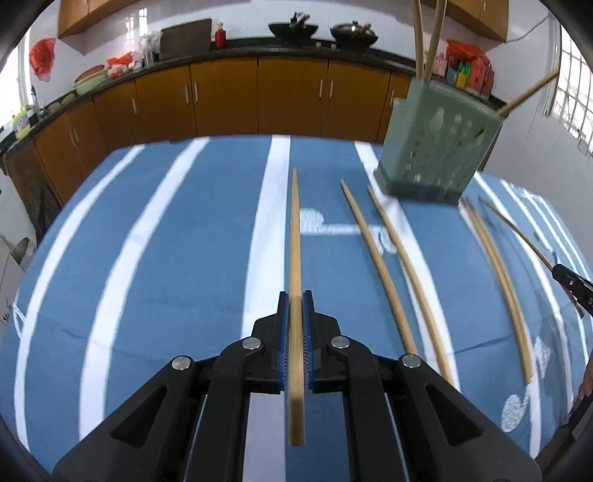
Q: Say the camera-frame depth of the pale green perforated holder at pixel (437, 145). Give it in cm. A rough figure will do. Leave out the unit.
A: 20
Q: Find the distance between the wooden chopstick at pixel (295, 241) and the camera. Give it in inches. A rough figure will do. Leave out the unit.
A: 6
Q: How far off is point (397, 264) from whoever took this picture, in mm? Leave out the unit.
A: 193
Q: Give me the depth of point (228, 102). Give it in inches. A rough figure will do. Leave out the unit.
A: 44
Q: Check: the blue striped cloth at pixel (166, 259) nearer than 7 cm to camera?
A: No
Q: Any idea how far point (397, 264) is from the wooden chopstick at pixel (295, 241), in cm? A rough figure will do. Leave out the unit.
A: 10
